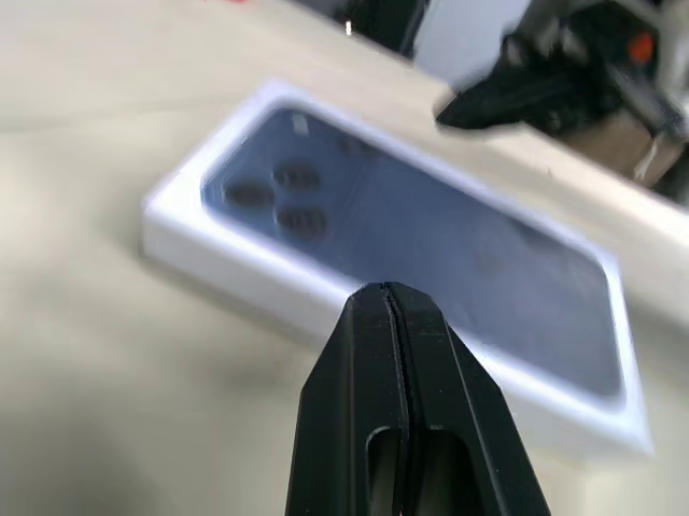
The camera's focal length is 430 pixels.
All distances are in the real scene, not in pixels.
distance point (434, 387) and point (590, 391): They're about 11.0 cm apart.
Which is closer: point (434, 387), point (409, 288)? It's point (434, 387).
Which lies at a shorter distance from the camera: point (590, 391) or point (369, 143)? Should be point (590, 391).
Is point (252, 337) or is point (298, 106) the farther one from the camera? It would be point (298, 106).
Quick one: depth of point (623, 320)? Maybe 17.7 cm.
